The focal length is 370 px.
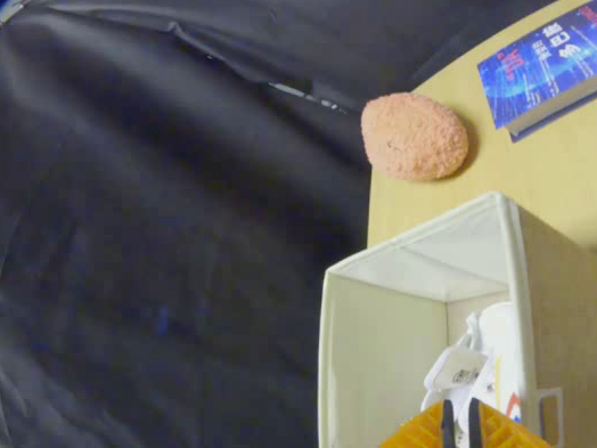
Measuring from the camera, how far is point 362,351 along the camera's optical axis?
1.109ft

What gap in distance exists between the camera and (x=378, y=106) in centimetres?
52.0

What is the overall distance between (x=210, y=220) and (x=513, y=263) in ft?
2.020

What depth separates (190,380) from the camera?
579mm

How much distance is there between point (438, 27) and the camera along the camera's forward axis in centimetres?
65.5

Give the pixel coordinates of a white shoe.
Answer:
(487, 350)

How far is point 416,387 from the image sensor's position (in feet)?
1.145

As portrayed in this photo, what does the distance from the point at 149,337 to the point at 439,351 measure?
1.556 ft

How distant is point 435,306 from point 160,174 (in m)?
0.576

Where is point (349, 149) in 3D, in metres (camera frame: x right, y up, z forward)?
(0.112, 0.203, 0.885)

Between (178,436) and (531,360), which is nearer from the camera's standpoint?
(531,360)

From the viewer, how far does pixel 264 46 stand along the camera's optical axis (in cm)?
77.7

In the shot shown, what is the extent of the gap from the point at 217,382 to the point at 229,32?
0.808 meters

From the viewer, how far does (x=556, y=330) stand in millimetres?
155

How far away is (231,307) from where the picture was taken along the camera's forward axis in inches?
25.99

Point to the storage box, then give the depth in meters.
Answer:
(450, 323), 0.395 meters

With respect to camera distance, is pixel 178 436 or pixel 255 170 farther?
pixel 255 170

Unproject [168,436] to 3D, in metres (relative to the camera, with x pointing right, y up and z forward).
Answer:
(-0.271, -0.375, 0.519)
